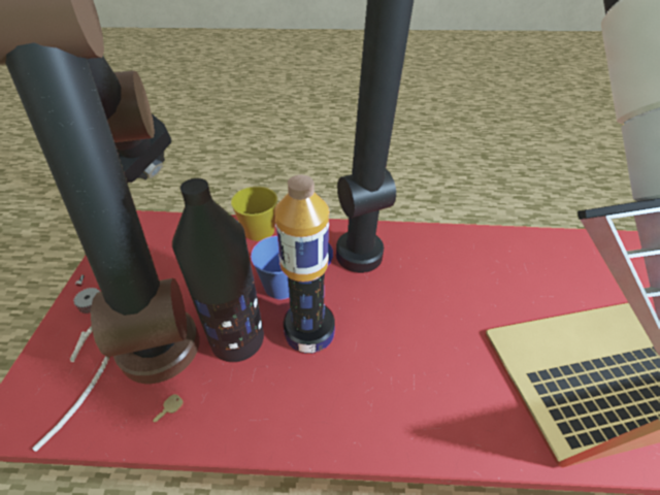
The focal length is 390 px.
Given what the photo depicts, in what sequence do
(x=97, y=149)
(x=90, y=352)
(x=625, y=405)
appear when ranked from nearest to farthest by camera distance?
(x=97, y=149) → (x=625, y=405) → (x=90, y=352)

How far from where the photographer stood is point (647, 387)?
587 millimetres

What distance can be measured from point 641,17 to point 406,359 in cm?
51.0

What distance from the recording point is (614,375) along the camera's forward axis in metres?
0.60

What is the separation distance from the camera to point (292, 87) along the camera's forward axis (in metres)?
2.75

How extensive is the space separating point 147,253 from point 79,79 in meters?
0.22

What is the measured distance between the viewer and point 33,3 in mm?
348

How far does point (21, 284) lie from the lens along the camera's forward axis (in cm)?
148.6

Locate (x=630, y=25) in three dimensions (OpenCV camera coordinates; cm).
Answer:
(18.1, -13.4, 23.5)

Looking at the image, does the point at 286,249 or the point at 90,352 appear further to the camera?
the point at 90,352

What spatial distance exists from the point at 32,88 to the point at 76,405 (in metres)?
0.43

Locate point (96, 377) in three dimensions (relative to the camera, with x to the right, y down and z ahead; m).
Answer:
(-0.352, 0.197, 0.588)

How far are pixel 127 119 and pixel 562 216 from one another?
188.1cm

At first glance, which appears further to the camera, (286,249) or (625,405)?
(625,405)

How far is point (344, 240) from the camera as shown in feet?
2.50

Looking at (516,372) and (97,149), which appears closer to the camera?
(97,149)

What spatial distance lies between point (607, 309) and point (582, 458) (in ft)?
1.04

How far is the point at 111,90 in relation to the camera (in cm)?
49.7

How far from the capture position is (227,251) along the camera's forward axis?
1.497ft

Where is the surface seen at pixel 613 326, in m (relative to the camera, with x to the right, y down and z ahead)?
(0.481, 0.134, 0.663)

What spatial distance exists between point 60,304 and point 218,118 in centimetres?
196.6

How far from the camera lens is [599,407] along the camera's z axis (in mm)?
564

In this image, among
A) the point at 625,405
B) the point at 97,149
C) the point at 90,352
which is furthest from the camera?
the point at 90,352
